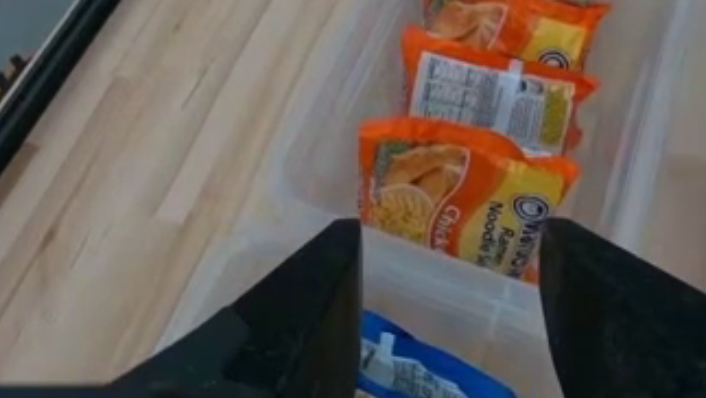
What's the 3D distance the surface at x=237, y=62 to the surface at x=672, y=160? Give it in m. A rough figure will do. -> 0.35 m
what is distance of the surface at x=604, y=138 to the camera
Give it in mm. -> 505 mm
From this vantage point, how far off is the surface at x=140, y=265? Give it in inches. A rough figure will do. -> 20 in
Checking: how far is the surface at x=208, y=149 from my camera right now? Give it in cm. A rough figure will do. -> 56 cm
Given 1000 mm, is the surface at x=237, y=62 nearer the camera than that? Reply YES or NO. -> YES
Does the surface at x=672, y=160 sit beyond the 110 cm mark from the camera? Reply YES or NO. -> NO
